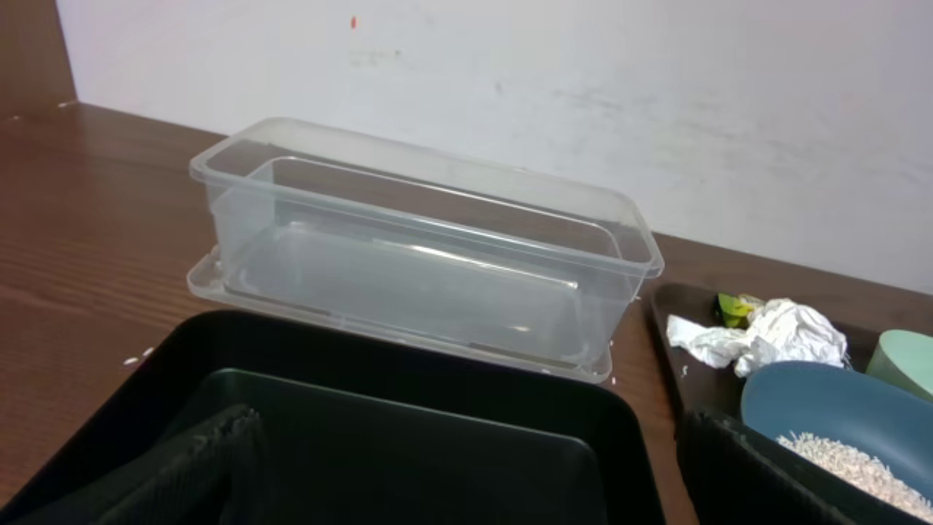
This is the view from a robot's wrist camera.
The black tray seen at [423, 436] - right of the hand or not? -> no
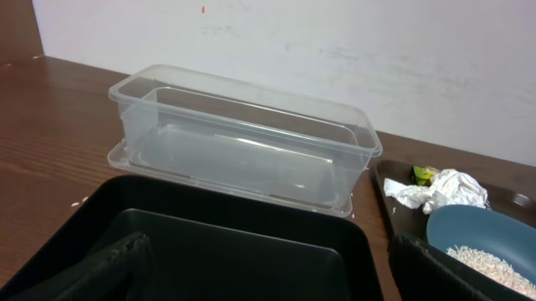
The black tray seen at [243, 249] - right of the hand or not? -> no
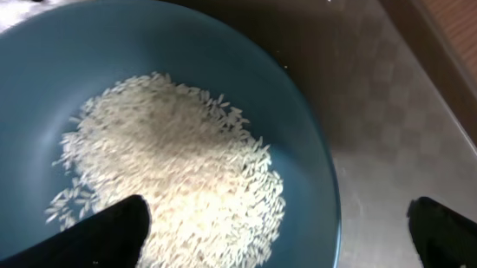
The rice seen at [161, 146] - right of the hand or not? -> no
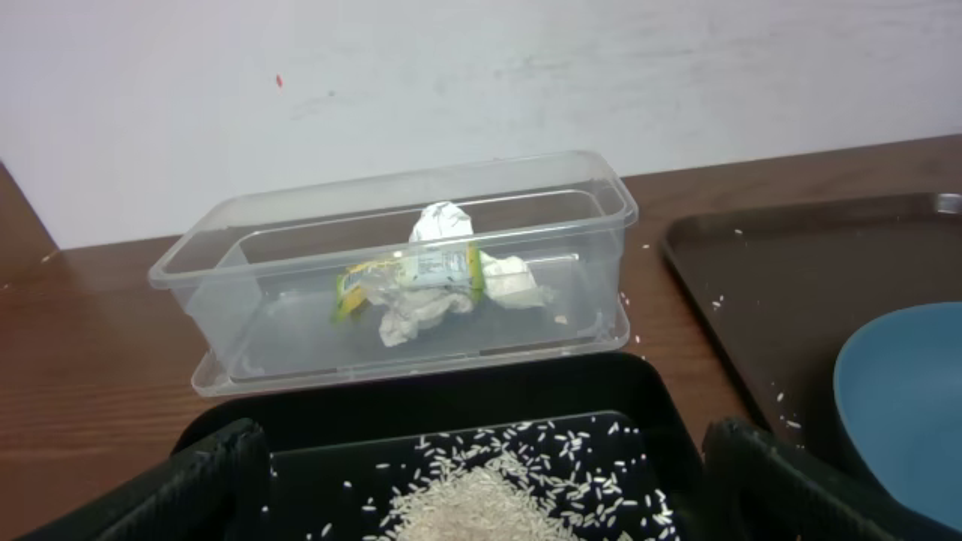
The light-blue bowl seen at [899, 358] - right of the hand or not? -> yes
